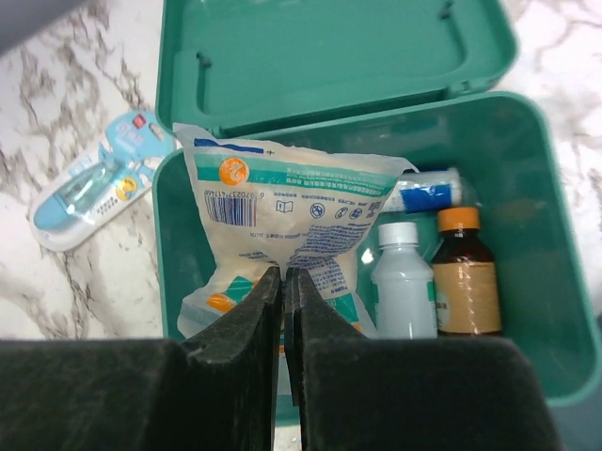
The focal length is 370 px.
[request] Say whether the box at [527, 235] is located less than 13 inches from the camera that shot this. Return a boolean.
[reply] True
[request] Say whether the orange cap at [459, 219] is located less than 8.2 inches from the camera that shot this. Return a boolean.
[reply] False
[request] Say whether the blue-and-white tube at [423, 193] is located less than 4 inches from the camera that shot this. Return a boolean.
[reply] False
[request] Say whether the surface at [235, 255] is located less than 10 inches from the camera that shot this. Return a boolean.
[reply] True
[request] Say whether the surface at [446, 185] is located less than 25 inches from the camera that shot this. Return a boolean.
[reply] True
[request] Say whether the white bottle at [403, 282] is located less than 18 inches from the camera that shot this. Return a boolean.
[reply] True
